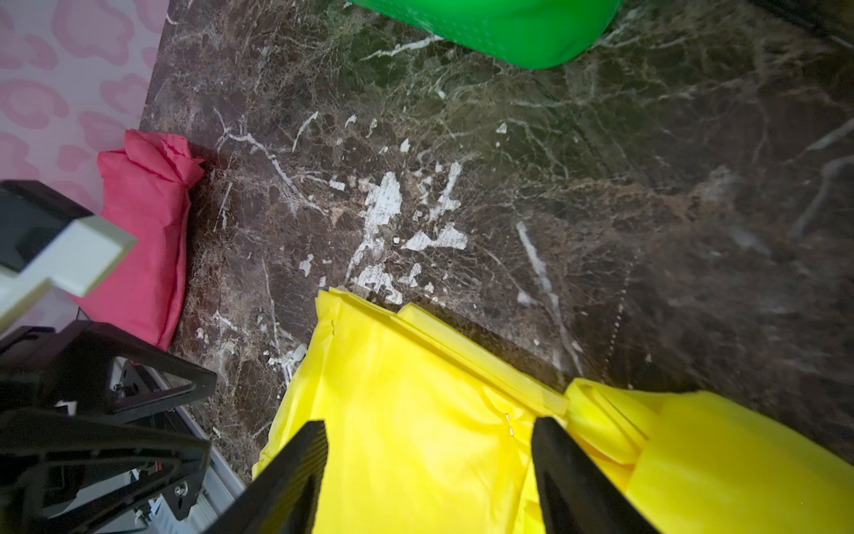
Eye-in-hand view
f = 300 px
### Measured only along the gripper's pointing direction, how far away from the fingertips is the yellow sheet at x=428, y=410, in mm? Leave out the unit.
63

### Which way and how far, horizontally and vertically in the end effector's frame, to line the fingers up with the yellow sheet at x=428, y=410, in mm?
2 right, then 65 down

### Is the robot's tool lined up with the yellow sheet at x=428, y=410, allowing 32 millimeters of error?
no

